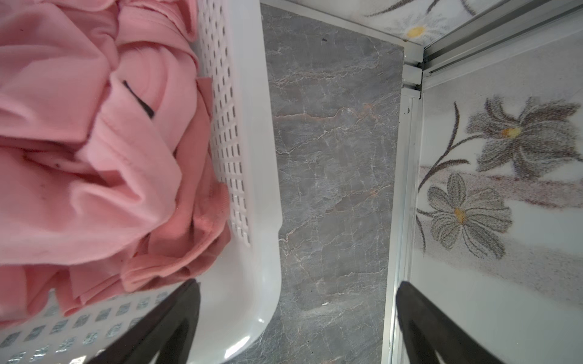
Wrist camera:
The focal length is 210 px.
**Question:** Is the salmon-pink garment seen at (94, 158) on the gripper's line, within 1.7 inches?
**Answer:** No

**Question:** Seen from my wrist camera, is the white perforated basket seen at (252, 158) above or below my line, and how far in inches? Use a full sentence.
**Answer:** Aligning the fingers with the white perforated basket seen at (252, 158), as seen in the wrist camera, takes a vertical move of 1.9 inches up.

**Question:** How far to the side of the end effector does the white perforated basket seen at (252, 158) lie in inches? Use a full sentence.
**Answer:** The horizontal offset in the image from the tool tip to the white perforated basket seen at (252, 158) is 0.9 inches to the left.

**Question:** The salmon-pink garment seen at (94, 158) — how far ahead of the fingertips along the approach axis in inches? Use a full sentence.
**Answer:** The gripper's remaining advance to be level with the salmon-pink garment seen at (94, 158) is 0.8 inches.

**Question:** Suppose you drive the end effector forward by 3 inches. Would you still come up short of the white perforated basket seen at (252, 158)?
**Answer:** No

